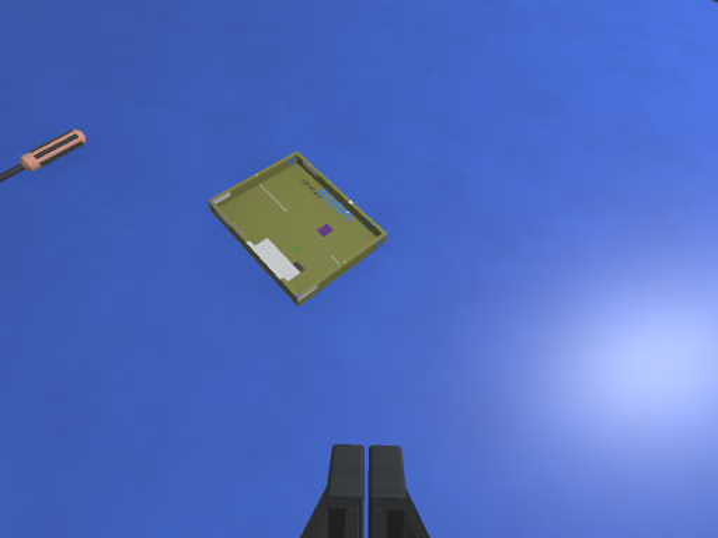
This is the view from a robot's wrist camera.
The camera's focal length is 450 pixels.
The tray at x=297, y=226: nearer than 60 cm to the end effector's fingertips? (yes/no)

yes

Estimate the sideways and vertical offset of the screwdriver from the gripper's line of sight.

Jog 25.8 cm to the left and 8.3 cm up.

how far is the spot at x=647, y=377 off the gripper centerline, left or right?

19.6 cm to the right, more or less.

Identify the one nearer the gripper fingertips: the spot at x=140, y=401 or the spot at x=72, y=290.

The spot at x=140, y=401 is the closer one.

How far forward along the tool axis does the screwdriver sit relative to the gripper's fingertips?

That'd be 26.6 cm.

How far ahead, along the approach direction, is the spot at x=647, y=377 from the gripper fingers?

19.8 cm ahead.

